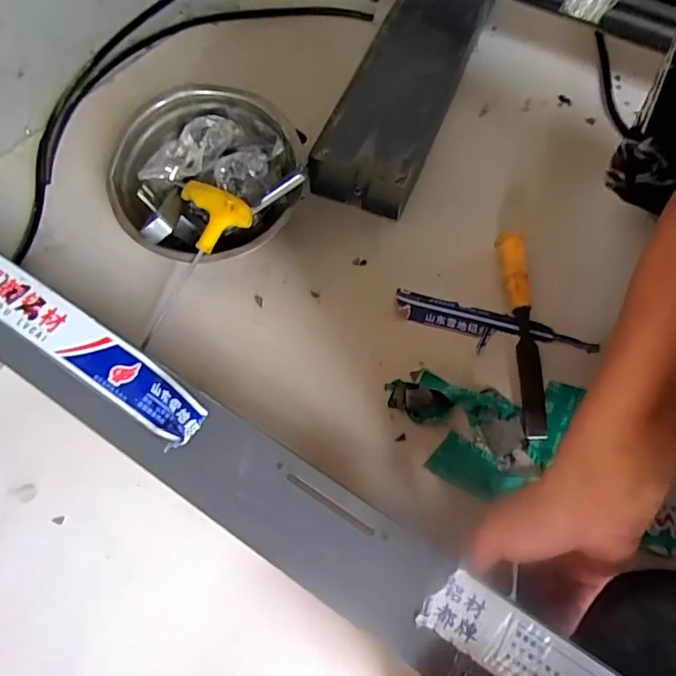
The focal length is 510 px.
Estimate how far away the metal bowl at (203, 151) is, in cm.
50.6
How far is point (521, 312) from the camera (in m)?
0.462
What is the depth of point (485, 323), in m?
0.476
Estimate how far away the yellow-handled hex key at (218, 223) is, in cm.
47.9
